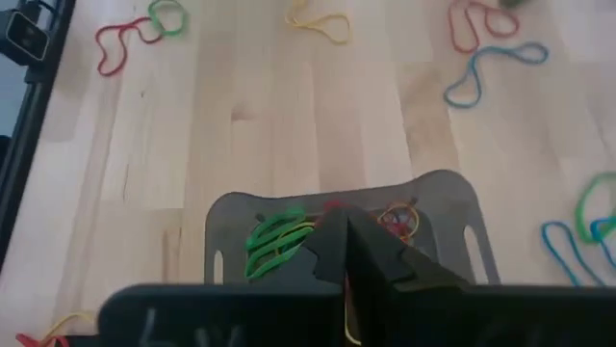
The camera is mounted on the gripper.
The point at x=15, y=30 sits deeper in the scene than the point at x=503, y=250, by 0.08 m.
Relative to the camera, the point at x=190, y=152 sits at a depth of 0.34 m.
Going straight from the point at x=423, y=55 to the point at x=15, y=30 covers 0.47 m.
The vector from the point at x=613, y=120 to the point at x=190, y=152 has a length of 0.44 m.
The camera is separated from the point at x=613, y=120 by 0.31 m.
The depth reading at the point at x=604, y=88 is 0.32 m.
